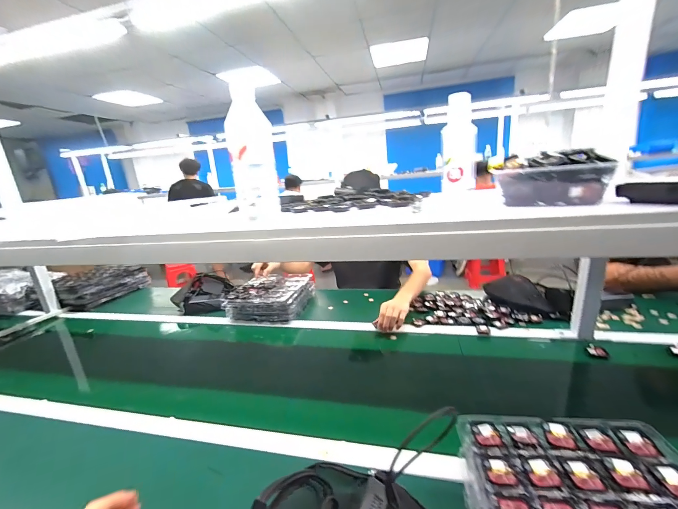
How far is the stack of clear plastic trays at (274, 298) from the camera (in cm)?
116.4
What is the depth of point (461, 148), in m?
0.62
